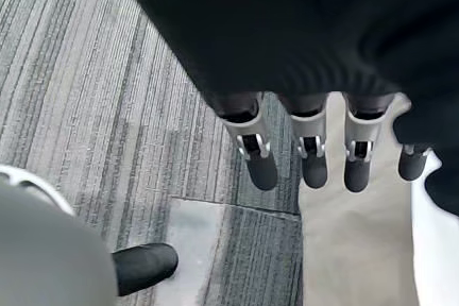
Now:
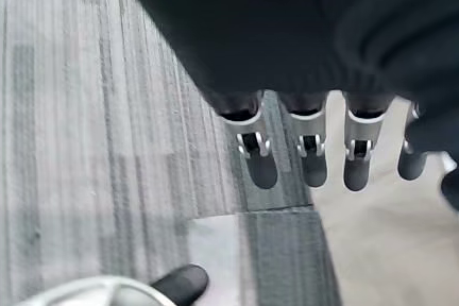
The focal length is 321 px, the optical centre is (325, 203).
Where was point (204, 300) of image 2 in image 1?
[168, 283]
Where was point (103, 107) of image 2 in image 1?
[124, 72]
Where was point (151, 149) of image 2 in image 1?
[158, 122]
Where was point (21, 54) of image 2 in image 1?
[62, 5]
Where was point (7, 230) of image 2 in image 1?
out of view
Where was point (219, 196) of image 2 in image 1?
[211, 183]
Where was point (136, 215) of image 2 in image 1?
[124, 180]
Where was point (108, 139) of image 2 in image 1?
[120, 102]
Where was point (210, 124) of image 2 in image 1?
hidden
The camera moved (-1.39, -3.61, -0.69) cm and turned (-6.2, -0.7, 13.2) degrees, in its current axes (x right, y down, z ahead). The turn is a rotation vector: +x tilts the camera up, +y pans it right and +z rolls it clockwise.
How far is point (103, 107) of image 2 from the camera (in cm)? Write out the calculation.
Match in image 1: (124, 72)
Lens distortion: small
Without the rotation = (124, 72) rotated by (6.2, 0.7, -13.2) degrees = (91, 83)
Disparity in y = 83 - 107 = -24 px
Pixels from centre = 83 - 203 = -120 px
Depth = (focal length * move down - pixels from centre * move ahead) / disparity = (321 * (-3.61) - (-120) * (-0.69)) / (-24) = (-1158.81 - 82.8) / (-24) = -1241.61 / (-24) = 51.7 cm
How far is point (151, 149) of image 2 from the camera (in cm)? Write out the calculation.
Match in image 1: (158, 122)
Lens distortion: small
Without the rotation = (158, 122) rotated by (6.2, 0.7, -13.2) degrees = (140, 126)
Disparity in y = 126 - 149 = -23 px
Pixels from centre = 126 - 203 = -77 px
Depth = (focal length * move down - pixels from centre * move ahead) / disparity = (321 * (-3.61) - (-77) * (-0.69)) / (-23) = (-1158.81 - 53.13) / (-23) = -1211.94 / (-23) = 52.7 cm
